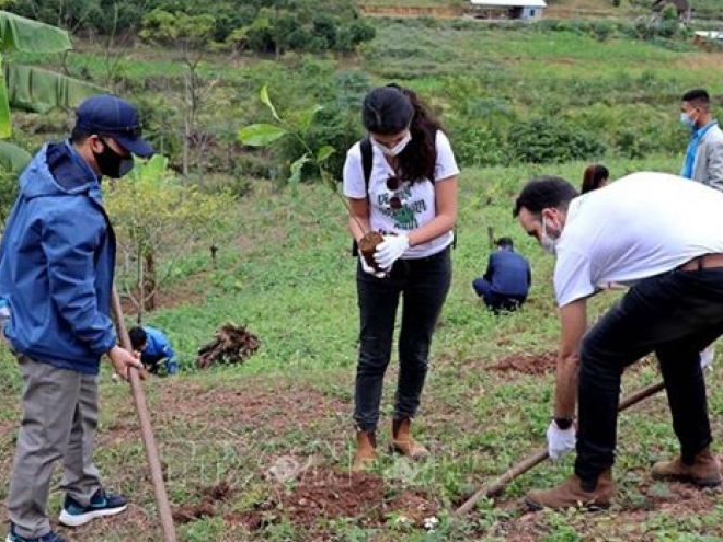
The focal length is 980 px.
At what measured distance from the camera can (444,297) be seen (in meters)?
4.47

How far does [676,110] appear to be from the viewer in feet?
116

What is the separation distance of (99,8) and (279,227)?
41.4 feet

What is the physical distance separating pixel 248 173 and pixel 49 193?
78.9 feet

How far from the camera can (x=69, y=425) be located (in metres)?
3.85

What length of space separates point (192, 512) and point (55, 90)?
14.5ft

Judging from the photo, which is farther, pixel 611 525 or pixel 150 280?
pixel 150 280

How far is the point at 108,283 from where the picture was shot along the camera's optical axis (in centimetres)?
388

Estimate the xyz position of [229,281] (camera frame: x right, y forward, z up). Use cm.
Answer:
(-205, 1511, -17)

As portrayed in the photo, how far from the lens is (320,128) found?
22125mm

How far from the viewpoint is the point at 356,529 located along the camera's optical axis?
3919 mm

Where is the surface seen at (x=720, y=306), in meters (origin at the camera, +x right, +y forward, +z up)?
(1.29, 3.55, -0.13)

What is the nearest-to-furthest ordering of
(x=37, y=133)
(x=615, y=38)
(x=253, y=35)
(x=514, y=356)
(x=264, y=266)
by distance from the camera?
(x=514, y=356) → (x=264, y=266) → (x=37, y=133) → (x=253, y=35) → (x=615, y=38)

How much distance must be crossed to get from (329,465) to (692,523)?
1793mm

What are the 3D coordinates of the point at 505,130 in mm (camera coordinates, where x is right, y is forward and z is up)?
(3992, 27149, 3889)

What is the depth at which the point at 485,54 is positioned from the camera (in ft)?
155

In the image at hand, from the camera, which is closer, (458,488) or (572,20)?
(458,488)

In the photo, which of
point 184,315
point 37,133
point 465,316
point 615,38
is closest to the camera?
point 465,316

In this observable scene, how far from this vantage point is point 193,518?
4.25m

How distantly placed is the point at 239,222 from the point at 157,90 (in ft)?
51.0

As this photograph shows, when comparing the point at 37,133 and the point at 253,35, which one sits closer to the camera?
the point at 37,133

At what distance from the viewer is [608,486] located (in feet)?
12.8

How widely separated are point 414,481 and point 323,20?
130ft
